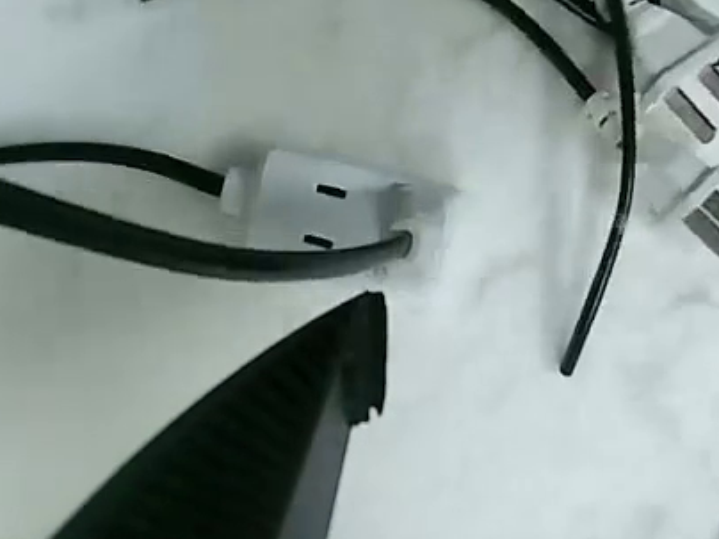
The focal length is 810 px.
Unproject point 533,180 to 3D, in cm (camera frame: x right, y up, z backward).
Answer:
(4.5, 2.3, -20.6)

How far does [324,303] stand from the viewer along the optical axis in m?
0.207

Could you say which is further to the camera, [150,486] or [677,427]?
[677,427]

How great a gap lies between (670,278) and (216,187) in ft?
0.390

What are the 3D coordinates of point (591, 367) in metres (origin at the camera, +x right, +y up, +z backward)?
(0.060, -0.025, -0.208)

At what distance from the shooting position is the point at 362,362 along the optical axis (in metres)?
0.124

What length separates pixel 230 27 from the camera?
0.668 feet

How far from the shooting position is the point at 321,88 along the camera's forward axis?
0.205 metres

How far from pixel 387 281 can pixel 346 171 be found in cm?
3.0

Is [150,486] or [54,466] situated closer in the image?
[150,486]

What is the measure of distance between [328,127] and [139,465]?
0.407ft

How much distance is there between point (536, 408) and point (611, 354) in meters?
0.024

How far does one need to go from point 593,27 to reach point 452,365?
0.095 metres

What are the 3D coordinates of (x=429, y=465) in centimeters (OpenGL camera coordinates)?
(1.8, -4.9, -20.8)

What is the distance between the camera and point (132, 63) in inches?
8.01

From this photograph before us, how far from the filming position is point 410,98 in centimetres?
20.5

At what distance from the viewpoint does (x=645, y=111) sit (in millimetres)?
198

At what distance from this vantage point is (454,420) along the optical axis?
0.207 meters

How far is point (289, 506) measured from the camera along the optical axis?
92 mm

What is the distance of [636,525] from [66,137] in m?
0.174
